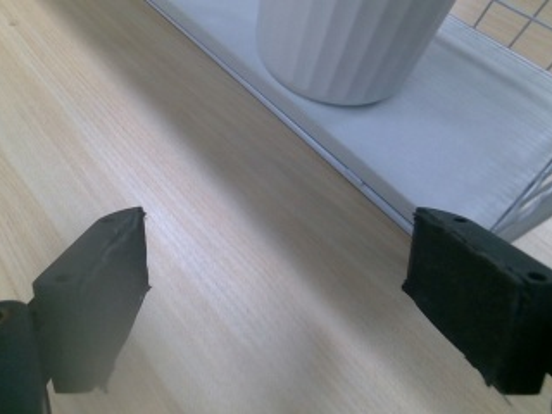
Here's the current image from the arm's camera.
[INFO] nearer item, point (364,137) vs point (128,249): Point (128,249).
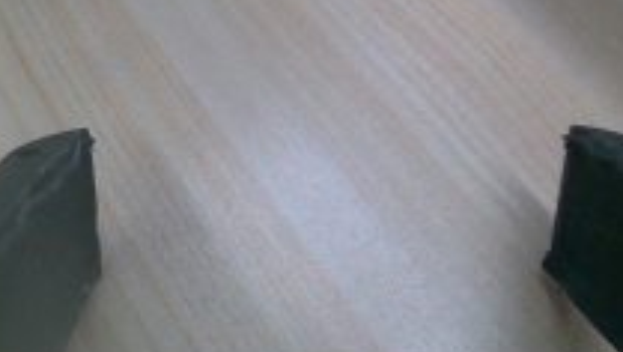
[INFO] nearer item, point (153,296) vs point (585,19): Point (153,296).
